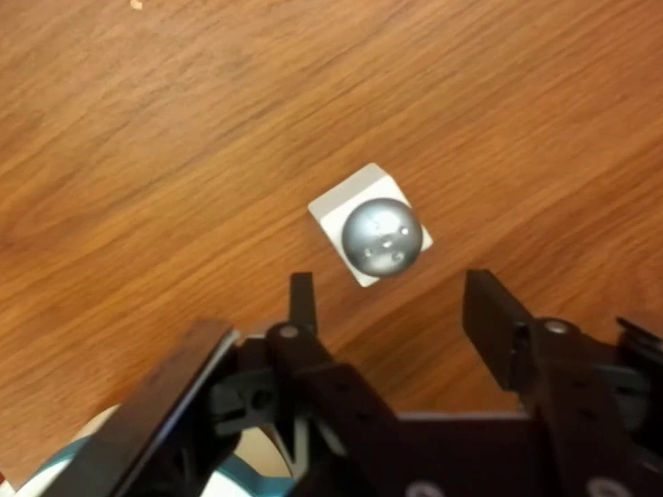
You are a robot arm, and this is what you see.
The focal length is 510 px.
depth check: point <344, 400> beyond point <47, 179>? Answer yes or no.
No.

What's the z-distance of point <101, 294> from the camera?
9.2 inches.

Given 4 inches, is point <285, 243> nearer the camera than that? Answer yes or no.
No.

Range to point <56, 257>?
9.1 inches.

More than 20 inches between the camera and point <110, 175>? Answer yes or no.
No.

